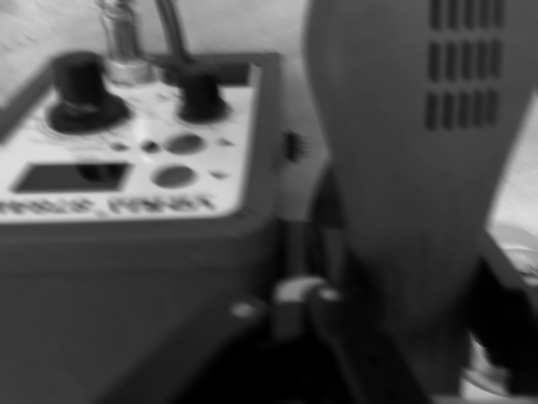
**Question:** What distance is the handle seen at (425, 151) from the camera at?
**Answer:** 4.9 inches

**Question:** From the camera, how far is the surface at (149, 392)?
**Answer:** 3.8 inches

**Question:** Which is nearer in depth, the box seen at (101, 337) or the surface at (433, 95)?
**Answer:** the surface at (433, 95)

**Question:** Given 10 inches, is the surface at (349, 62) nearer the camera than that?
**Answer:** yes

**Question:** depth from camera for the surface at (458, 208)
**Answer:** 5.2 inches

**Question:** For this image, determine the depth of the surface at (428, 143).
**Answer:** 4.9 inches

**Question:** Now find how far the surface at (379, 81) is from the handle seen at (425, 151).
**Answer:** 0.7 inches

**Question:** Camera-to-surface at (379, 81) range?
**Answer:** 4.7 inches

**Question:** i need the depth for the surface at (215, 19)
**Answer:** 10.0 inches

